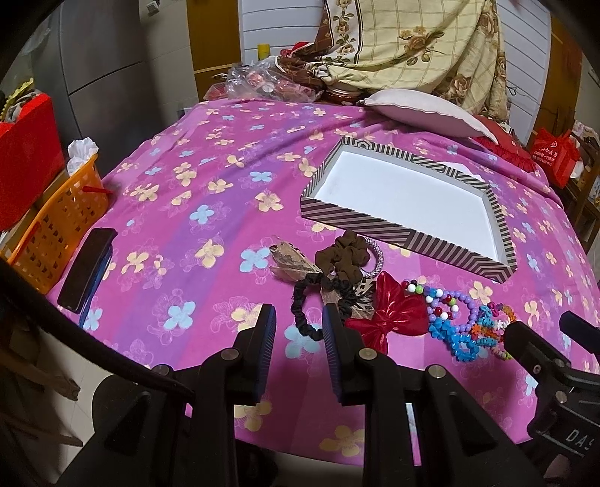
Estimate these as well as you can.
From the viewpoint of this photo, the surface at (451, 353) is 194 mm away.
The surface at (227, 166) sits 392 mm from the camera.
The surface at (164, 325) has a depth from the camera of 216 mm.
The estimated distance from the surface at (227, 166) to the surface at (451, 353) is 448 mm.
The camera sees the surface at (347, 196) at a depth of 347 mm.
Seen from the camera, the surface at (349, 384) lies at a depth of 68 mm.
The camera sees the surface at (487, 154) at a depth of 462 mm.
